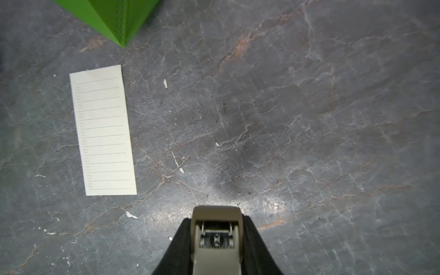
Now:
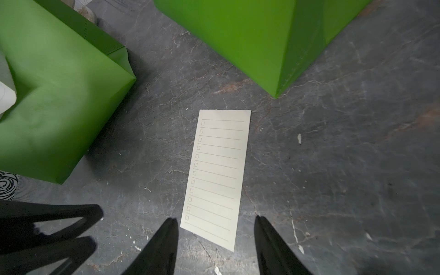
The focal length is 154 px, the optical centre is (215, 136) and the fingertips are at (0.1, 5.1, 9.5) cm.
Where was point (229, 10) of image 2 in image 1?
out of view
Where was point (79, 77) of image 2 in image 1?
out of view
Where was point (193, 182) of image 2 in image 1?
[86, 151]
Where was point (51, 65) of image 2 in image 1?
out of view
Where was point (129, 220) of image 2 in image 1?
[31, 213]
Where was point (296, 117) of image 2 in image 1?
[159, 64]
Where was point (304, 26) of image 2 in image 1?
out of view
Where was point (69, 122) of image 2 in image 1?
out of view
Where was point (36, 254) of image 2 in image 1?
out of view
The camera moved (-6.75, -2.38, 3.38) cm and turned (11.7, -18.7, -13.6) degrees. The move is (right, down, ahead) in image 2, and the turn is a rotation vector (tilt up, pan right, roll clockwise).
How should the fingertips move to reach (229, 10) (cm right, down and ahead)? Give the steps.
In image 1: out of view, so can't triangulate
Depth by eye ≈ 10.4 cm
Right of the camera ≈ 0.9 cm
Down from the camera ≈ -8.0 cm
Offset = (right, down, depth) - fingertips = (0.9, -8.0, 10.4) - (0.1, 5.1, 9.5) = (0.8, -13.1, 0.9) cm
Between the fingers? no
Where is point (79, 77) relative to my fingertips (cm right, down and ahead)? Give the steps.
In image 1: out of view, so can't triangulate
Depth by eye ≈ 20.9 cm
Right of the camera ≈ -18.5 cm
Down from the camera ≈ -7.5 cm
Offset = (right, down, depth) - fingertips = (-18.5, -7.5, 20.9) - (0.1, 5.1, 9.5) = (-18.6, -12.6, 11.4) cm
Between the fingers? no
